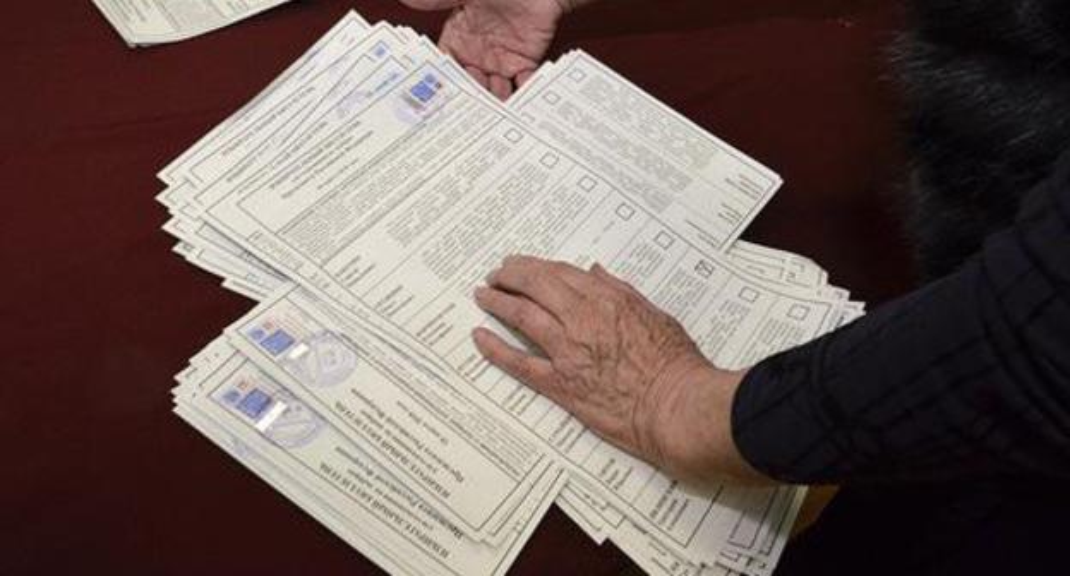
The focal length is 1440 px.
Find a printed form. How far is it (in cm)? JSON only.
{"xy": [474, 215], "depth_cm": 81.1}
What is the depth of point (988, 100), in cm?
75.9
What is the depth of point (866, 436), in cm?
64.1
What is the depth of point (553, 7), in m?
0.910
